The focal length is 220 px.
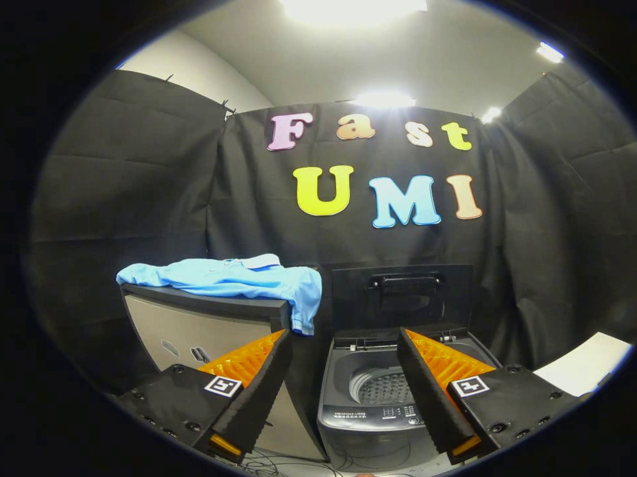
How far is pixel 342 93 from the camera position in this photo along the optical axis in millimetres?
2008

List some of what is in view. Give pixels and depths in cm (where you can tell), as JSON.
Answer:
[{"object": "lid", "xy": [401, 295], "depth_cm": 44.8}, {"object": "washing machine", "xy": [378, 391]}, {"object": "grey cabinet", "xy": [198, 324], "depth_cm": 27.4}, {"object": "light blue shirt", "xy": [231, 278], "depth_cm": 31.3}]

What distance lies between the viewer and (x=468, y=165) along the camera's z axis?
3.289 ft

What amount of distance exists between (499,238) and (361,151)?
97.1 cm

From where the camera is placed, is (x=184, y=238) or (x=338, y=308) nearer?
(x=338, y=308)

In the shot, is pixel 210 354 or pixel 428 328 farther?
pixel 428 328

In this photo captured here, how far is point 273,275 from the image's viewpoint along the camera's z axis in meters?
0.374

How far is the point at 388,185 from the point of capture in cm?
105.6

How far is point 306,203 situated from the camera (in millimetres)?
1126

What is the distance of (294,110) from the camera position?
3.872ft

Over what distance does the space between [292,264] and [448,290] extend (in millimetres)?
792

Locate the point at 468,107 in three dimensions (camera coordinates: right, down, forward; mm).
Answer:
(1759, -1954, 1729)

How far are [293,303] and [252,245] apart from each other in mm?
850

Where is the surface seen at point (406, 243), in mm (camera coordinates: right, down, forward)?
(426, 26, 997)

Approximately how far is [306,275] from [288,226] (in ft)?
2.398

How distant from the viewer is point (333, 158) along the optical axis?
1.139m

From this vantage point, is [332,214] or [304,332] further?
[332,214]

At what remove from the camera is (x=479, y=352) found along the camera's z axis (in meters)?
0.313
